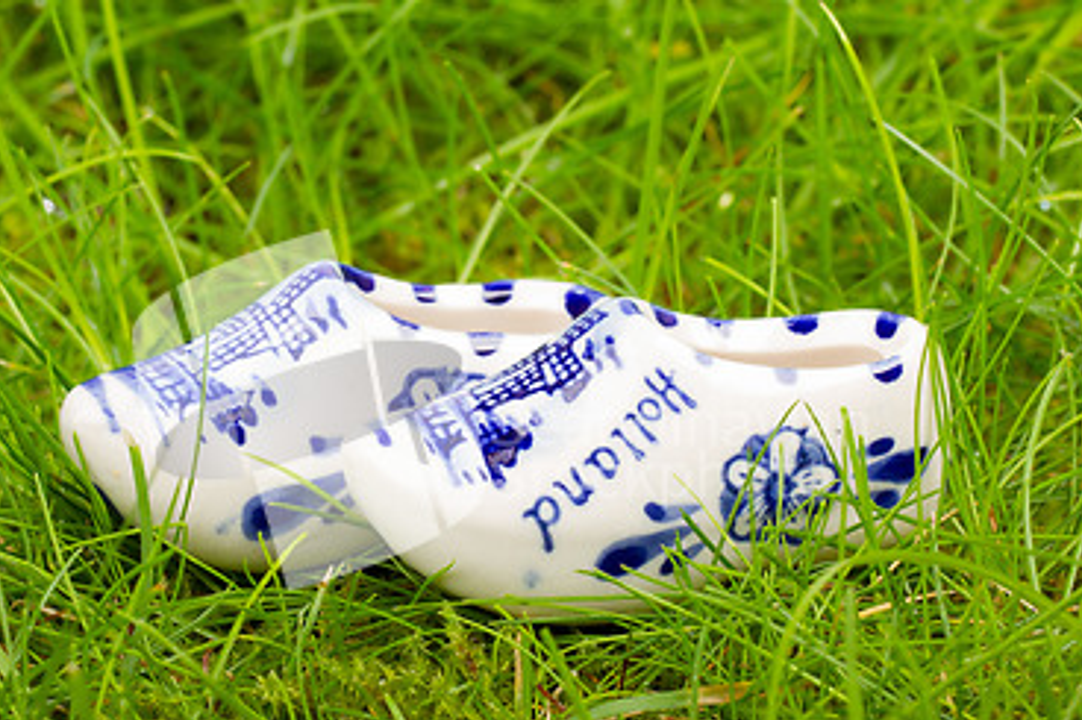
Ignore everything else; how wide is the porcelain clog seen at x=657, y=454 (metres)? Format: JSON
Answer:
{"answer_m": 0.041}
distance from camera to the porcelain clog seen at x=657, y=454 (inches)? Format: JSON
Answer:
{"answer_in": 12.2}
